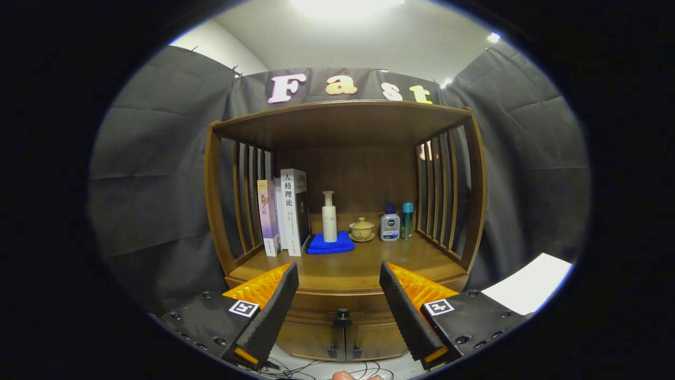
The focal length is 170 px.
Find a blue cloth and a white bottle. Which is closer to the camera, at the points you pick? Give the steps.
Blue cloth: at (343, 246), depth ≈ 46.2 cm
White bottle: at (329, 209), depth ≈ 51.1 cm
Comparison: 46.2 < 51.1
Closer: blue cloth
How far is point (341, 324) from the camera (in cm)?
26.1
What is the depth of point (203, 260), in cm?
58.7
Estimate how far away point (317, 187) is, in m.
0.606
